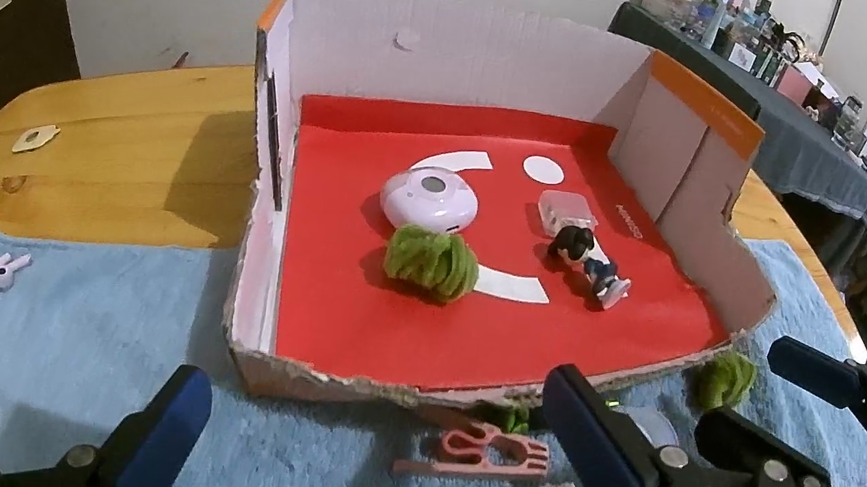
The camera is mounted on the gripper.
If a vertical line swept across the image from right to left, which would it hit last: the dark-haired figurine or the green fuzzy toy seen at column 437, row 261?
the green fuzzy toy
Of the two sideways gaps around the dark-haired figurine, is the gap to the left border the larger one?
yes
